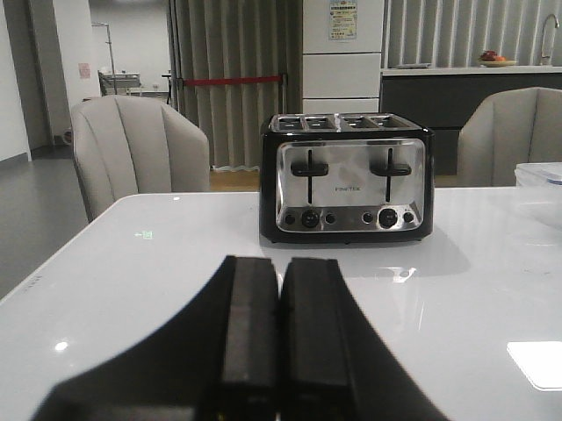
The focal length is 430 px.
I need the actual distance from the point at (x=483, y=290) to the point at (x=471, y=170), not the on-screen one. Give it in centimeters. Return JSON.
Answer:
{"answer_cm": 115.0}
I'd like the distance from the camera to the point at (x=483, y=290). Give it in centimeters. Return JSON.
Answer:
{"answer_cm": 52.0}
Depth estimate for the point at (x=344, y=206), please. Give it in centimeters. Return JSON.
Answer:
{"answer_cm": 62.6}
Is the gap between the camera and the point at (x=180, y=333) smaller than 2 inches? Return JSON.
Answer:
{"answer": false}
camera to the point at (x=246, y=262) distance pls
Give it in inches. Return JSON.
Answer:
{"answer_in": 4.2}
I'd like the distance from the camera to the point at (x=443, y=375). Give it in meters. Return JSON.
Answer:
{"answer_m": 0.384}
